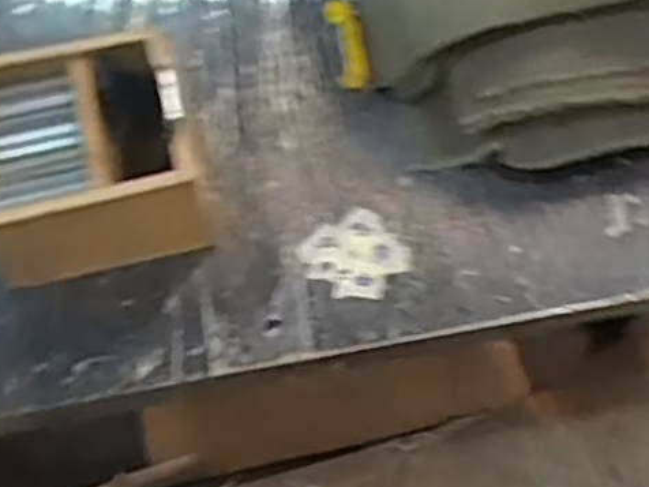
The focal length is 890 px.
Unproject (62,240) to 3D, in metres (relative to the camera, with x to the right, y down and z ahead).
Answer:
(-0.252, -0.002, 0.866)

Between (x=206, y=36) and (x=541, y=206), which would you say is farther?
(x=206, y=36)

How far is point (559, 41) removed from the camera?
0.897 meters

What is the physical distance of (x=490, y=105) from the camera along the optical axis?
2.976 ft

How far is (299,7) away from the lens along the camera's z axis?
3.549 ft

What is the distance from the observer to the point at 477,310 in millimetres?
909

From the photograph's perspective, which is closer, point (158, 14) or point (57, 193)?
point (57, 193)

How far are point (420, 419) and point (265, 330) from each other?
0.846 m

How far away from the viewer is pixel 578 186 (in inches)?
37.87

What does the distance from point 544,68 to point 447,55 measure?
101 mm

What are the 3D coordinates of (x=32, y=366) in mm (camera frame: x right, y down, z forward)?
(-290, 122, 887)

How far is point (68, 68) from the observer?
89.4 centimetres

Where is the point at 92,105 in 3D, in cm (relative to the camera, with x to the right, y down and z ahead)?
(-22.7, -13.4, 89.0)

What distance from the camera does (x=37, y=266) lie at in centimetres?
88.6

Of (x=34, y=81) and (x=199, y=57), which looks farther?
(x=199, y=57)

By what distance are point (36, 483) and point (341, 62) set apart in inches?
45.48

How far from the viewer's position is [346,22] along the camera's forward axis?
41.96 inches

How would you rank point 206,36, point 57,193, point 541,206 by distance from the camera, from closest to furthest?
point 57,193
point 541,206
point 206,36

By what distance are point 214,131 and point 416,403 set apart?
2.654 ft

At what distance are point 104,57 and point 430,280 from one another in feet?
1.303

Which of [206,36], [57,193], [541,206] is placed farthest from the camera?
[206,36]

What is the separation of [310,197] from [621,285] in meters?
0.343

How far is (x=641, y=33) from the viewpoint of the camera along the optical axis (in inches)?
35.27
